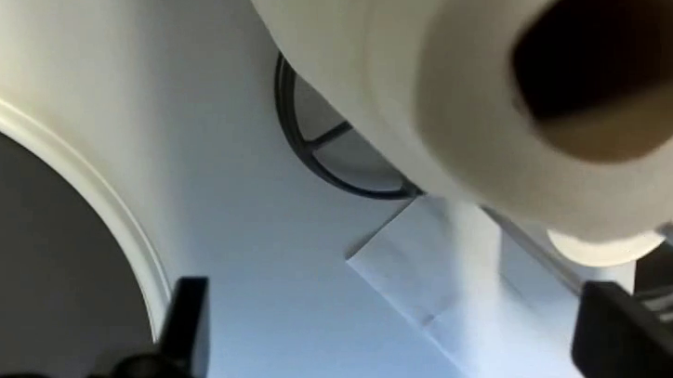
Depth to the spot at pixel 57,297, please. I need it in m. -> Roughly 0.499 m from the viewpoint.
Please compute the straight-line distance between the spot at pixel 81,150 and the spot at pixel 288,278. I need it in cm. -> Approximately 18.8 cm.
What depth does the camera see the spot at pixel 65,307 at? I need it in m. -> It's 0.502 m away.
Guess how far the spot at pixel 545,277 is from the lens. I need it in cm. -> Maybe 58.3 cm.
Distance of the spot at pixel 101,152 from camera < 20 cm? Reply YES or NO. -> NO
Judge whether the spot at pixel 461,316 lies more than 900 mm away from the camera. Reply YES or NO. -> NO
